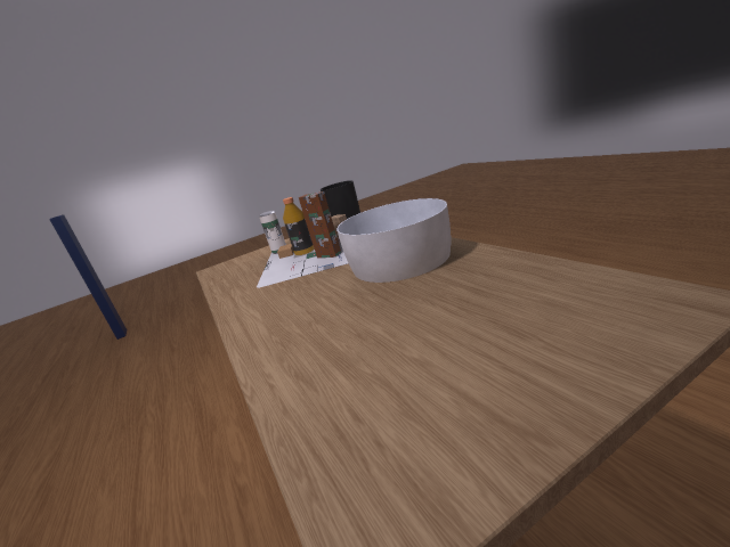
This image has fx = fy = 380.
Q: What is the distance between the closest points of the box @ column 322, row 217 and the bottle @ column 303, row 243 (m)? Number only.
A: 0.07
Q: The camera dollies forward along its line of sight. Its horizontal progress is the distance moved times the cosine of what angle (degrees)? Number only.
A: 21
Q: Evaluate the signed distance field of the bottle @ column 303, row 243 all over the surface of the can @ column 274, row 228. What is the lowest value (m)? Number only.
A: 0.06
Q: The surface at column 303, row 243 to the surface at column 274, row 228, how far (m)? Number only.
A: 0.14
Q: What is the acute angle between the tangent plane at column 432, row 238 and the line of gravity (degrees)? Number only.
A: 3
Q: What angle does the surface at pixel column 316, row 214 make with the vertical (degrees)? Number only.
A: 1
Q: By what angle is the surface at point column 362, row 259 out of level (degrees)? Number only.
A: 85
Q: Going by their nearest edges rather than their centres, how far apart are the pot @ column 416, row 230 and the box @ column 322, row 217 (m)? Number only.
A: 0.10
